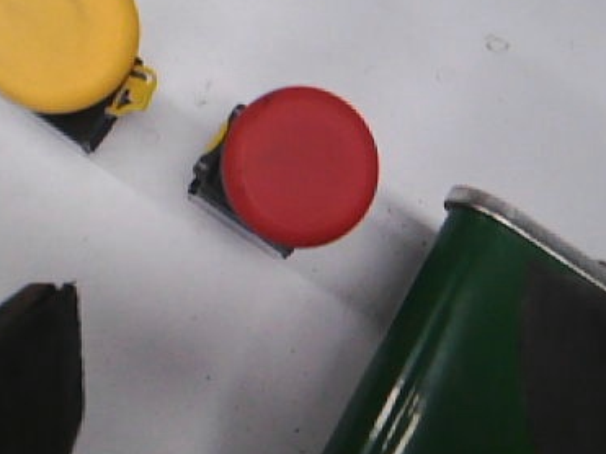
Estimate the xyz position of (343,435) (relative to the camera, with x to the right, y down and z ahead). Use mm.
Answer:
(10, 51, 203)

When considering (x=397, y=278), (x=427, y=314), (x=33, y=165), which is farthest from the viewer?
(x=397, y=278)

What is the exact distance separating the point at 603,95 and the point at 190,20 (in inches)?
6.07

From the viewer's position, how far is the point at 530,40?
0.290m

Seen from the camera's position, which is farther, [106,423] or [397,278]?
[397,278]

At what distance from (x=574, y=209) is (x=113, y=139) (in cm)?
16.3

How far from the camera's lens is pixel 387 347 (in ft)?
0.684

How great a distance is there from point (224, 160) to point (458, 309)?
6.9cm

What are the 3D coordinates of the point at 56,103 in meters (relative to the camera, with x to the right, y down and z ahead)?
(-0.057, -0.028, 0.182)

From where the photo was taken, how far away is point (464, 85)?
0.929ft

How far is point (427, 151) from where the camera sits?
0.913 feet

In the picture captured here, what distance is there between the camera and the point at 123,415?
0.826ft

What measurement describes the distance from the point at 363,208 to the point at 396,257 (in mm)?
81

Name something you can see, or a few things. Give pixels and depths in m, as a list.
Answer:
- red button [299, 164]: 0.192 m
- green belt [463, 446]: 0.202 m
- yellow button [51, 28]: 0.181 m

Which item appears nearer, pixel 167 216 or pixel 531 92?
pixel 167 216

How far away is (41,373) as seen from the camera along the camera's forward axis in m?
0.106

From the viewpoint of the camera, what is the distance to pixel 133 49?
188 mm

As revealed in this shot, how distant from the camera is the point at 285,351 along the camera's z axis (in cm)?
26.3
